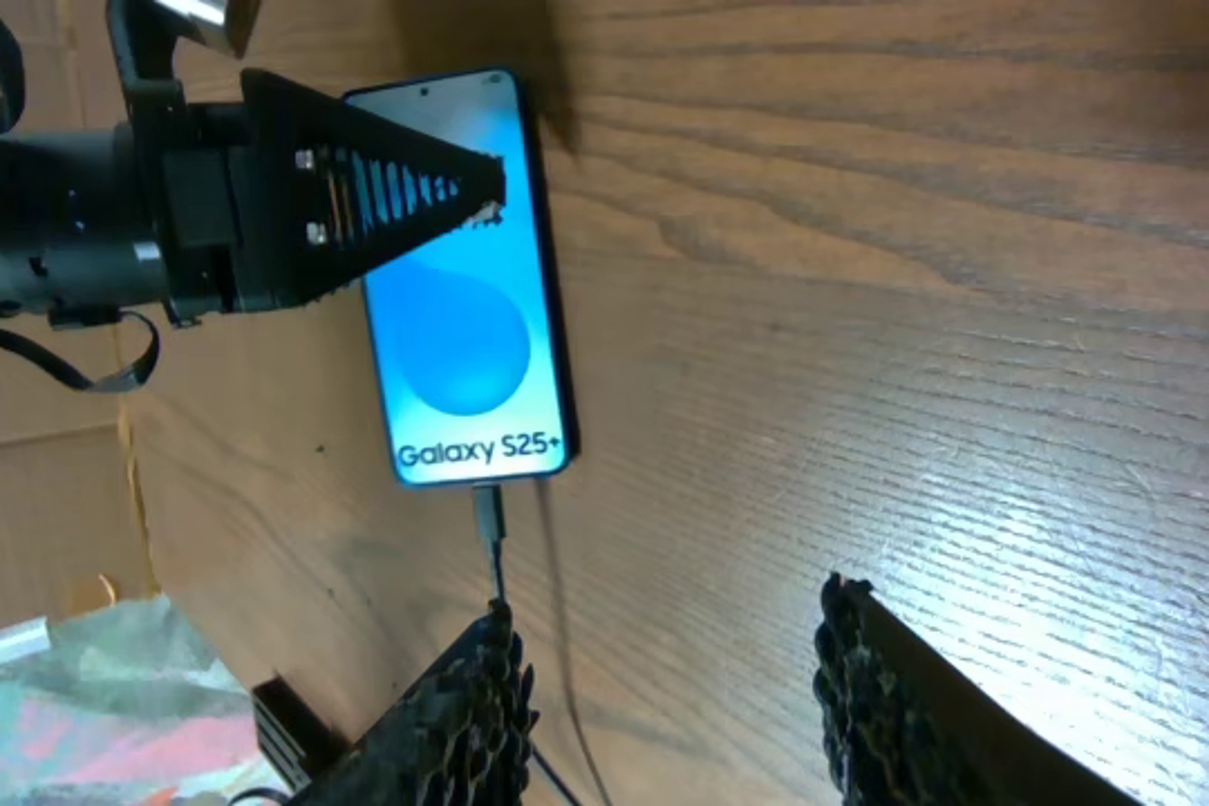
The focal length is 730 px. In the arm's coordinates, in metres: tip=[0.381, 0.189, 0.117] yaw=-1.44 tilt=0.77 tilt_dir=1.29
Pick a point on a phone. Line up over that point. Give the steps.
Phone: at (462, 301)
Going straight down, the gripper lands at: (974, 480)
Gap right in the picture ≈ -0.189 m
Gap up in the picture ≈ 0.044 m
Picture right, in the arm's axes = (cos(yaw), sin(yaw)) = (cos(-1.44), sin(-1.44)) = (0.130, -0.991)
Picture up, in the arm's axes = (-sin(yaw), cos(yaw)) = (0.991, 0.130)
Move = gap right * picture right + gap up * picture up = -0.189 * (0.130, -0.991) + 0.044 * (0.991, 0.130) = (0.019, 0.193) m
New position = tip + move = (0.381, 0.189) + (0.019, 0.193) = (0.400, 0.382) m
Length of the move = sqrt(0.019^2 + 0.193^2) = 0.194 m
Lined up before moving (within 0.02 m)? 0.194 >= 0.02, so no
